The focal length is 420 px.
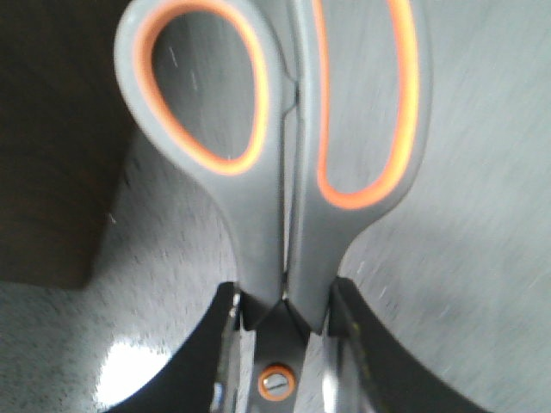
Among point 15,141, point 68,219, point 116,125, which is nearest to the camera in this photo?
point 15,141

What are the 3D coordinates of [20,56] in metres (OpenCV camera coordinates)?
(-0.105, -0.057, 0.173)

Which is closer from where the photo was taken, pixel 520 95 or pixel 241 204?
pixel 241 204

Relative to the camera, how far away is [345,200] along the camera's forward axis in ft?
0.37

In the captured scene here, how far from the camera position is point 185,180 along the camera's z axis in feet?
1.09

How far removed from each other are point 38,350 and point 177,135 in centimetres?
26.3

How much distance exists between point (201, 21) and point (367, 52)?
0.492 feet

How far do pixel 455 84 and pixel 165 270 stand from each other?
295 millimetres

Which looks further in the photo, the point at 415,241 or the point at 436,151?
the point at 436,151

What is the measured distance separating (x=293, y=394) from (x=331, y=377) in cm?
3.5

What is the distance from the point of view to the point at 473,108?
374mm

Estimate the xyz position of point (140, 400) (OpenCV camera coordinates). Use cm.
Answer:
(-2.1, 3.1, 6.4)

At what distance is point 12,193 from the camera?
0.19 m

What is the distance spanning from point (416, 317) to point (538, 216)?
137mm

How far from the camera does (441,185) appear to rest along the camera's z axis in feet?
1.15

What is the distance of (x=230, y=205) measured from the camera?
11.2 centimetres

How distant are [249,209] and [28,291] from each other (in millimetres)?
263

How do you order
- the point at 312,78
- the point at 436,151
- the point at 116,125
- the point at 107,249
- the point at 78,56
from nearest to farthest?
the point at 312,78
the point at 78,56
the point at 116,125
the point at 107,249
the point at 436,151

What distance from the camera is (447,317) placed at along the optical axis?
32.1 centimetres

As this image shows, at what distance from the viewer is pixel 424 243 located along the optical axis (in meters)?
0.34

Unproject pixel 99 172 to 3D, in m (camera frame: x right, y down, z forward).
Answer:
(-0.116, -0.016, 0.275)

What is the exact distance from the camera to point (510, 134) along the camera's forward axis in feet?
1.21

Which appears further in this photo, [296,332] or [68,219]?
[68,219]
